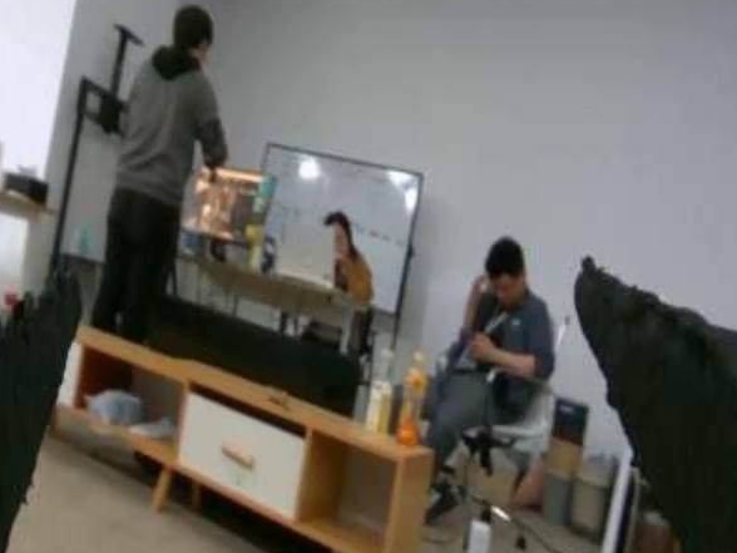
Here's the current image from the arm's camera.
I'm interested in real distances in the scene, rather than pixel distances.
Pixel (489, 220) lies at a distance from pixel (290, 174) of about 1.70 m.
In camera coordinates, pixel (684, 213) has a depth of 4.25 m.
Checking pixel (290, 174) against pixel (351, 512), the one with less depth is pixel (351, 512).
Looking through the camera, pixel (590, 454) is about 4.02 m away.
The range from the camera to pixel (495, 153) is 4.75 m.
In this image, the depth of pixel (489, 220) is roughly 4.71 m.
